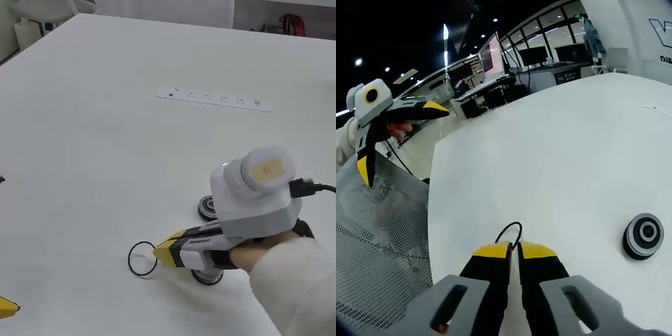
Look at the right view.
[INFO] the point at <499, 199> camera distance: 20 centimeters
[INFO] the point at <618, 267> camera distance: 8 centimeters
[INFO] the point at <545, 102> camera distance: 45 centimeters
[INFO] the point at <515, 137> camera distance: 32 centimeters
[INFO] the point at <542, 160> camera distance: 23 centimeters
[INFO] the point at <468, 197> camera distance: 23 centimeters
